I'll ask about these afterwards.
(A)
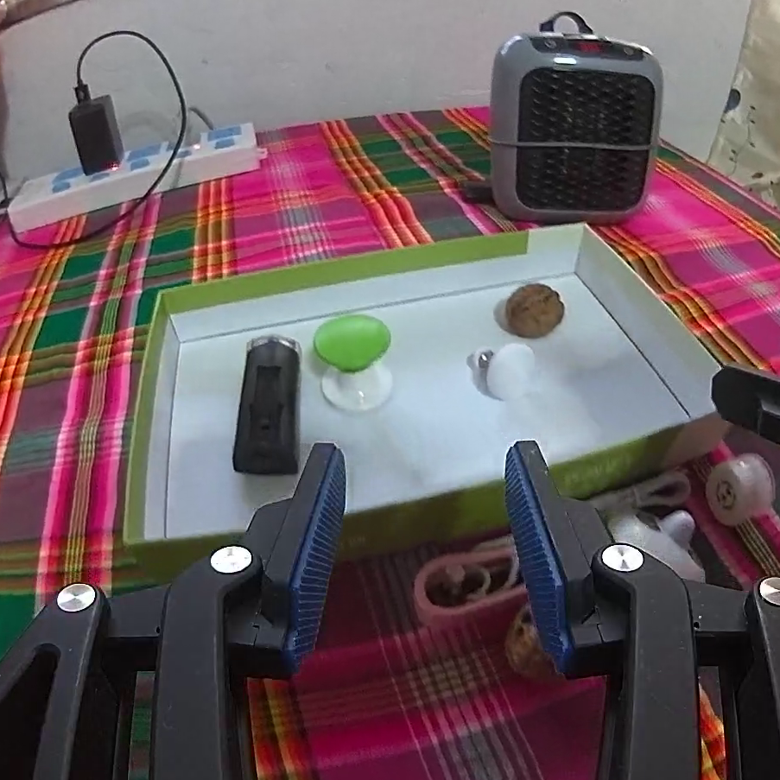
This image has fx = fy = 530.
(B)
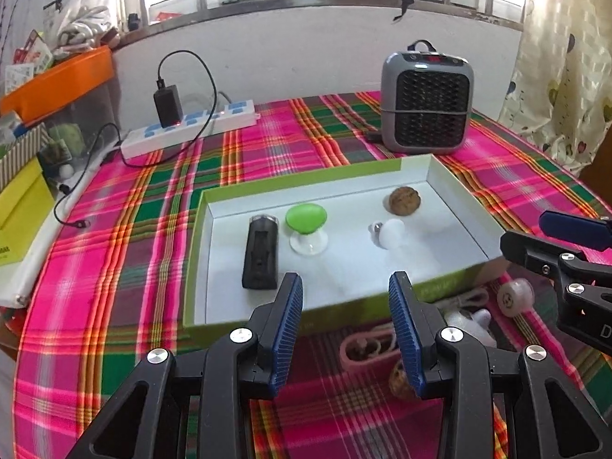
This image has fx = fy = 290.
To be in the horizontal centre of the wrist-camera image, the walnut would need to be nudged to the left.
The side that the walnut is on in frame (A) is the right.
